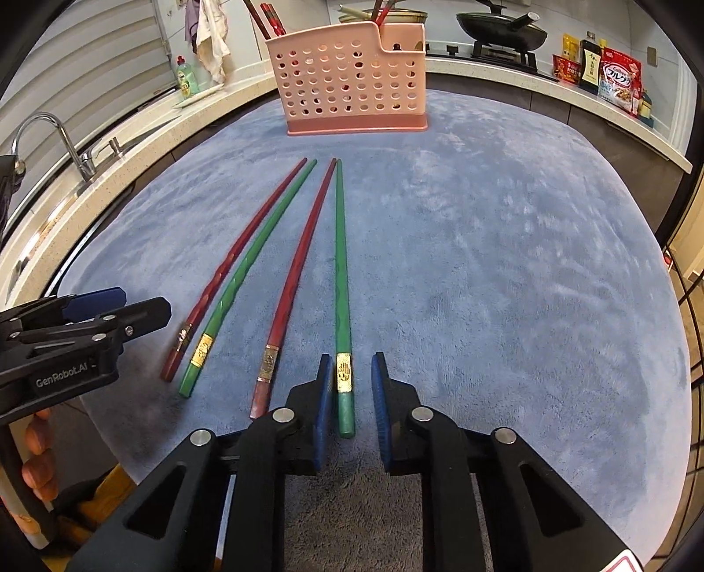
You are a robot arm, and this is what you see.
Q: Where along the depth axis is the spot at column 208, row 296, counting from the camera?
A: Maybe 6.4 in.
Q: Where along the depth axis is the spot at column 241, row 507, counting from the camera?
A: Maybe 1.7 in.
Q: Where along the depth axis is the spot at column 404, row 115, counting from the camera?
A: Maybe 10.6 in.
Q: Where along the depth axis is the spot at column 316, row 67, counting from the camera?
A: Maybe 9.0 in.
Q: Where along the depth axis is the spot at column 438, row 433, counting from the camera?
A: Maybe 2.7 in.
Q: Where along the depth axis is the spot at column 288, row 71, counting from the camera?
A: Maybe 9.4 in.
